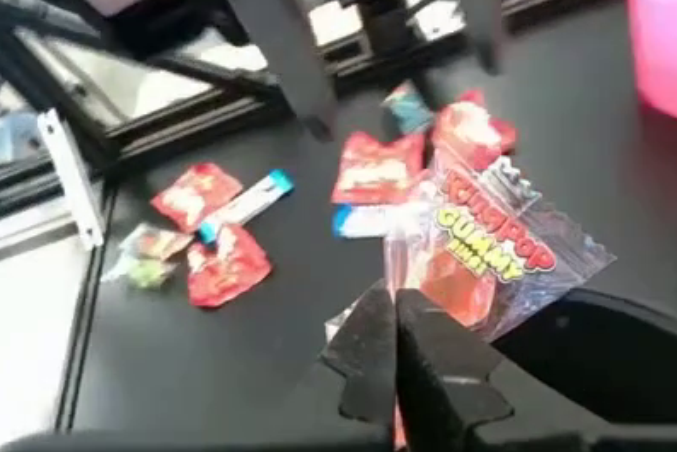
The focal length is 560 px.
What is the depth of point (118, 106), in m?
0.67
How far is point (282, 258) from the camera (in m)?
0.49
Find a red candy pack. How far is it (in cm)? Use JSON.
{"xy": [381, 168], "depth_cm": 49.8}
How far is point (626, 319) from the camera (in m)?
0.23
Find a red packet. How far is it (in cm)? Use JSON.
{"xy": [203, 190], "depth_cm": 56.8}
